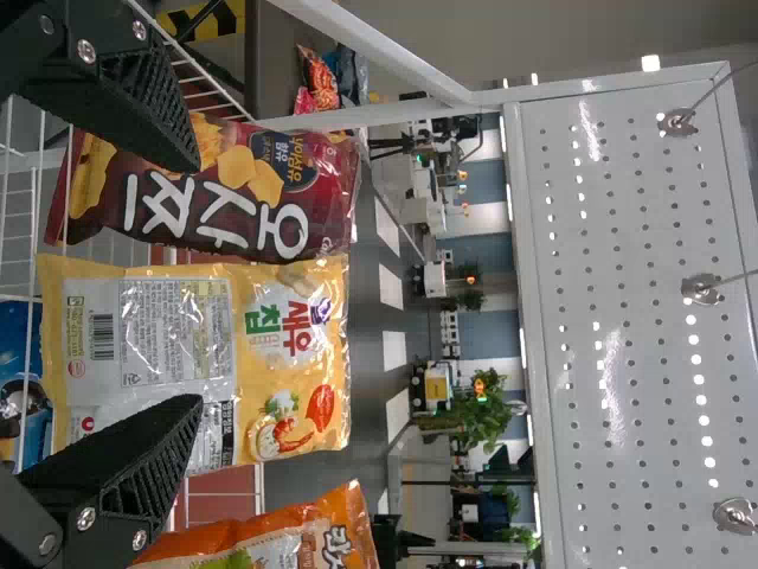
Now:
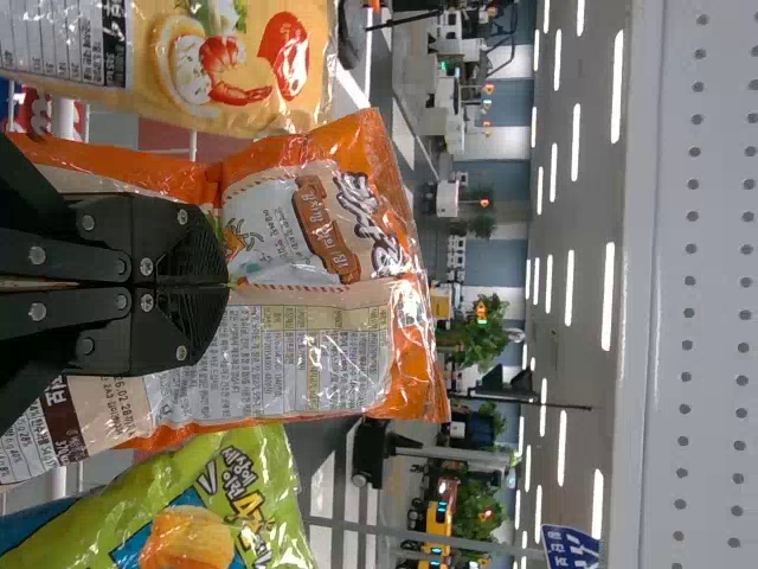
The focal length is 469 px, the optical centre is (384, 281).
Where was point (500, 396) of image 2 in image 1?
[508, 479]
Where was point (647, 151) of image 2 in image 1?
[549, 466]
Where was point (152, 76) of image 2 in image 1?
[246, 454]
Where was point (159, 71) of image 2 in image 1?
[250, 450]
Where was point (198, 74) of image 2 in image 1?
[272, 443]
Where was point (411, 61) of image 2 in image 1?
[388, 163]
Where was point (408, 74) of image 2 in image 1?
[386, 174]
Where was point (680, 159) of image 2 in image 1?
[569, 471]
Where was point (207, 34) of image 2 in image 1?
[277, 421]
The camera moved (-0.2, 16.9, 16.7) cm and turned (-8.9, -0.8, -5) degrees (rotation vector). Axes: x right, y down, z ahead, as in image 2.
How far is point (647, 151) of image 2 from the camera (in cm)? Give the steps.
Match in image 1: (549, 466)
Lens distortion: small
Corrected for the turn = (549, 466) rotated by (8.9, 0.8, 5) degrees = (535, 400)
Disparity in y = 400 - 151 = 249 px
Pixels from centre = 400 - 281 = 119 px
Depth = (focal length * move down - pixels from centre * move ahead) / disparity = (469 * 16.9 - 119 * 16.7) / 249 = (7926.1 - 1987.3) / 249 = 5938.8 / 249 = 23.9 cm
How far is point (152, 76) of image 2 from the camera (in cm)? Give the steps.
Match in image 1: (246, 454)
Lens distortion: small
Corrected for the turn = (246, 454) rotated by (8.9, 0.8, 5) degrees = (248, 363)
Disparity in y = 363 - 76 = 287 px
Pixels from centre = 363 - 281 = 82 px
Depth = (focal length * move down - pixels from centre * move ahead) / disparity = (469 * 16.9 - 82 * 16.7) / 287 = (7926.1 - 1369.4) / 287 = 6556.7 / 287 = 22.8 cm
